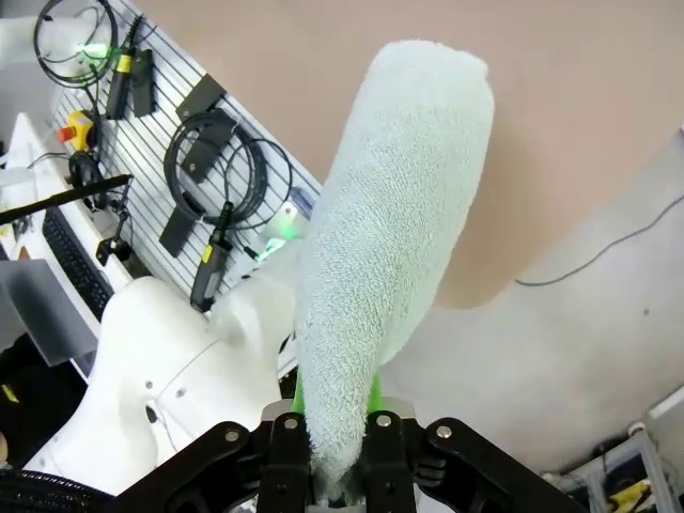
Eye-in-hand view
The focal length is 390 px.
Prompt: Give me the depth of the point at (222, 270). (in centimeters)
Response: Close to 76.3 cm.

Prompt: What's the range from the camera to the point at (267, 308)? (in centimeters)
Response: It's about 50.1 cm away.

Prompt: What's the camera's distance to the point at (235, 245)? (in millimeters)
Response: It's about 737 mm away.

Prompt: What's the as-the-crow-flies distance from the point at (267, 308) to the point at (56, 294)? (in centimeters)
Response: It's about 85.5 cm.

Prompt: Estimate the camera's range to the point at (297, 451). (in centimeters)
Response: That's 9.2 cm.

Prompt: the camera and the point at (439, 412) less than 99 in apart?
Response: Yes.

